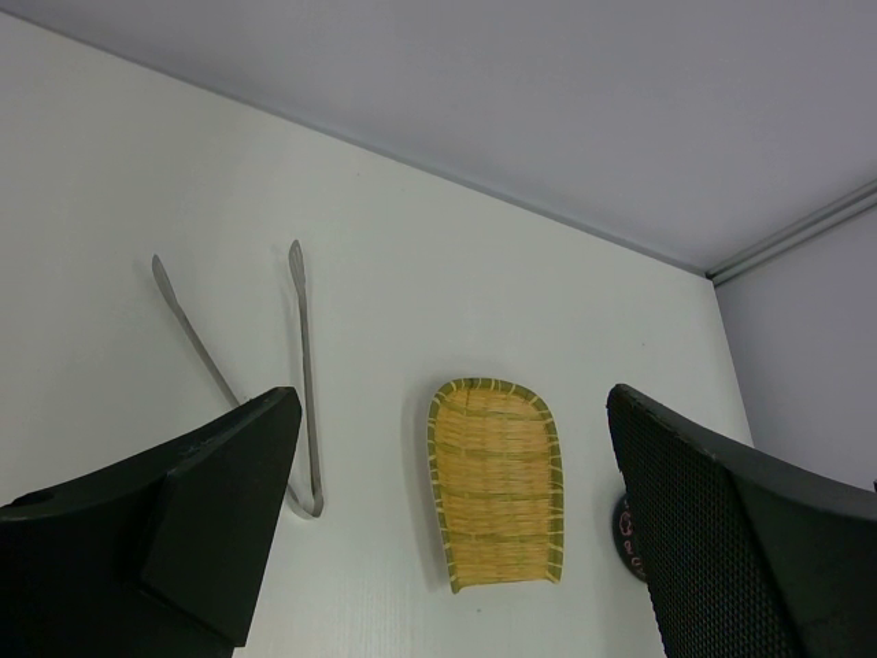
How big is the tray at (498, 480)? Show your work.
Real size ≈ 20.8 cm
Edges: (487, 378), (506, 582)
Apparent size = √((506 − 487)² + (582 − 378)²) = 205 px
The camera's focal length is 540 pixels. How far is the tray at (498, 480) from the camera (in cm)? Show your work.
Depth = focal length × real size / apparent size = 540 × 20.8 / 205 = 54.8 cm
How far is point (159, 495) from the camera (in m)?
0.081
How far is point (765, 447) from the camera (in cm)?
87.3
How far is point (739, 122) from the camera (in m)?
0.688
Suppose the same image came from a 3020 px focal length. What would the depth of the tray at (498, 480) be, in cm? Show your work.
Depth = focal length × real size / apparent size = 3020 × 20.8 / 205 = 306.4 cm
